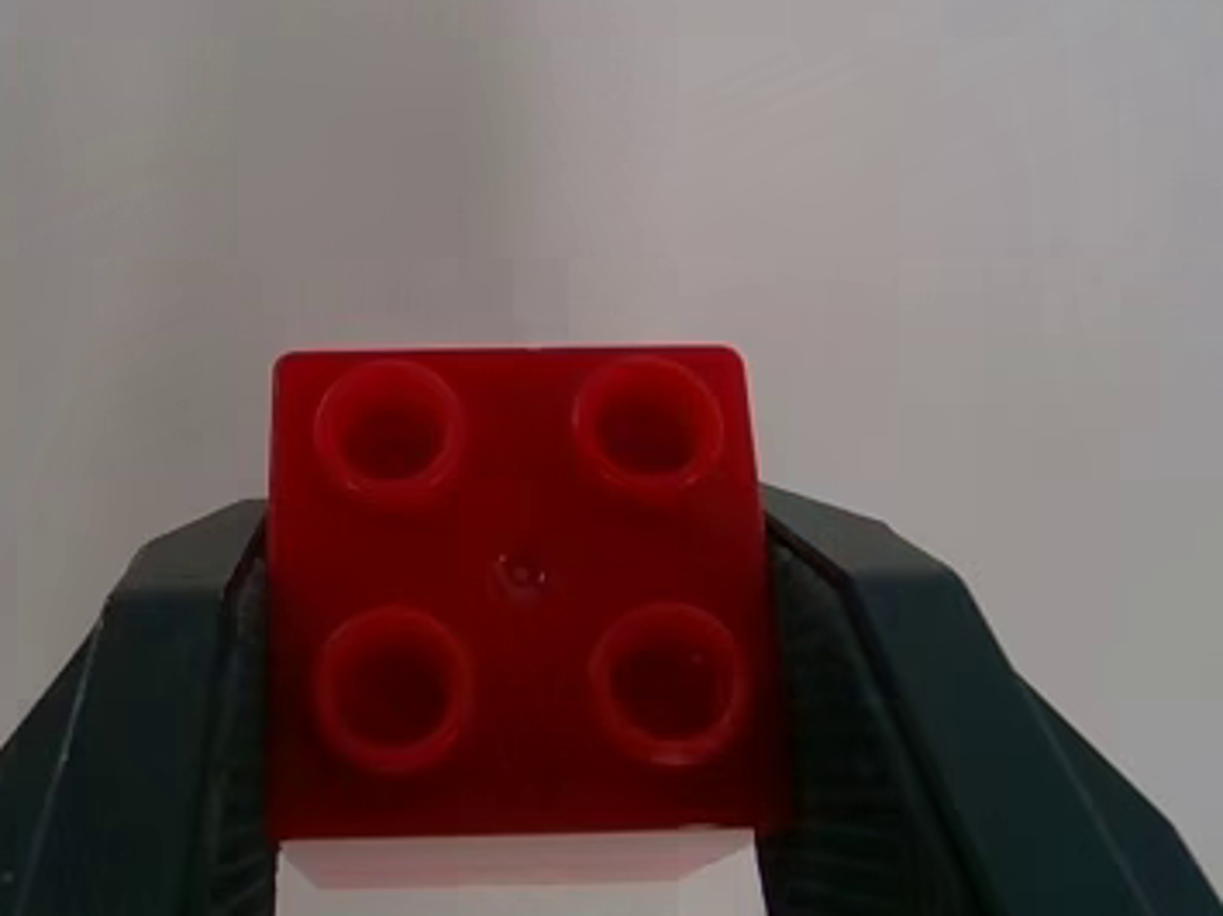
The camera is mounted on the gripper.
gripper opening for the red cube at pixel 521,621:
3.0cm
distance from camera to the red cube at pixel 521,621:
8.2cm
